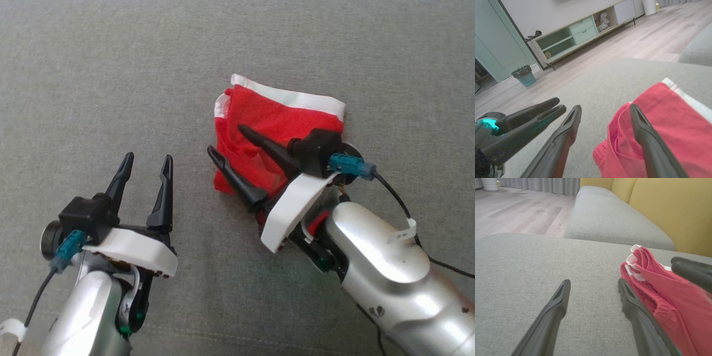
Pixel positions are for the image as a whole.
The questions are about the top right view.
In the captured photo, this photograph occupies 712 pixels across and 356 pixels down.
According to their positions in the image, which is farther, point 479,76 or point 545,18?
point 479,76

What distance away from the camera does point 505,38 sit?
2.605 metres

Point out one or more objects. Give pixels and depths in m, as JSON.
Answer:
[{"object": "small ball", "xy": [547, 54], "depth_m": 2.159}]

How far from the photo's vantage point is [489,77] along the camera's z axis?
3.294 metres

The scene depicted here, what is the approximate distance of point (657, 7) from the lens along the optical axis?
2.965 meters

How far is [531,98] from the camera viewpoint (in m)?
1.542

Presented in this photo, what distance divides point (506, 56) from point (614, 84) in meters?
3.082

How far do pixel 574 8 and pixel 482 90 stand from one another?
2843 mm

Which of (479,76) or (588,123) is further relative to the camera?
(479,76)

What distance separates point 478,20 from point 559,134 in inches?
130.50

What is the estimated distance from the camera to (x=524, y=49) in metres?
2.739

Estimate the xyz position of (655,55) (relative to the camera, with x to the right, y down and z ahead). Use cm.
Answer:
(62.3, -34.0, 120.9)

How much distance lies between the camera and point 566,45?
2.328 metres

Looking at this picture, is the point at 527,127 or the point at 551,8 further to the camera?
the point at 551,8

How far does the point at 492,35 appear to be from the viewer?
2.503 m

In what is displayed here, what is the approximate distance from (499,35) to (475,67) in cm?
120.4

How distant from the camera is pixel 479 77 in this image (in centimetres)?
315.5

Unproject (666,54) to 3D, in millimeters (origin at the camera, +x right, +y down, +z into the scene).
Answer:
(703, -337, 1148)
